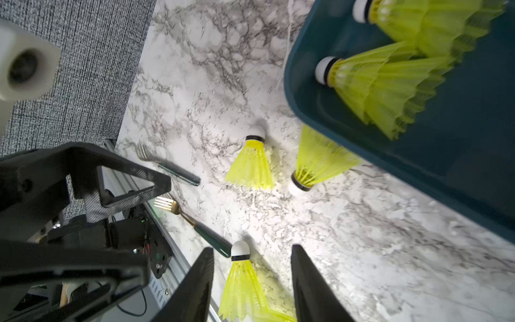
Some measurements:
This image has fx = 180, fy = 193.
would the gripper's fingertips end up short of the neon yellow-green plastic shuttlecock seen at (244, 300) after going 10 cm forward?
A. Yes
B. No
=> B
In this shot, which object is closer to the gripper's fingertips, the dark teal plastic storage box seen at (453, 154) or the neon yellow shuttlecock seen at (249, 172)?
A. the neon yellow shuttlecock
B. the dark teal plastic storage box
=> A
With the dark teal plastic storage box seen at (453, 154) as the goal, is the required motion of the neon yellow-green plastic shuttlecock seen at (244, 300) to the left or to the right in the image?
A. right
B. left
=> A
